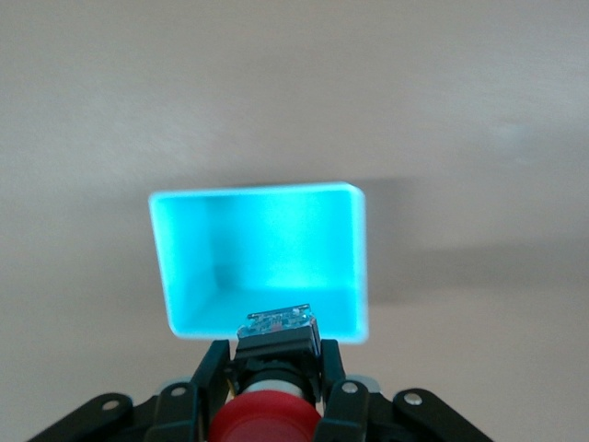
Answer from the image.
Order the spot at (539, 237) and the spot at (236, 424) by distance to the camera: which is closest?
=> Out of the spot at (539, 237) and the spot at (236, 424), closest to the camera is the spot at (236, 424).
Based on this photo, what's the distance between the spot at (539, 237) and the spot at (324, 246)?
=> The spot at (539, 237) and the spot at (324, 246) are 0.168m apart.
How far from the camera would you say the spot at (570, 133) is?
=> The distance between the lens and the spot at (570, 133) is 0.256m.
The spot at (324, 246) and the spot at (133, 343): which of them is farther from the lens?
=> Comparing how far the spot at (324, 246) and the spot at (133, 343) are from the camera, the farther is the spot at (133, 343).
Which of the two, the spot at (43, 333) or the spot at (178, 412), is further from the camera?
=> Of the spot at (43, 333) and the spot at (178, 412), the more distant from the viewpoint is the spot at (43, 333).
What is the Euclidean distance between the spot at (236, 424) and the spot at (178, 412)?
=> The direct distance between the spot at (236, 424) and the spot at (178, 412) works out to 0.017m.
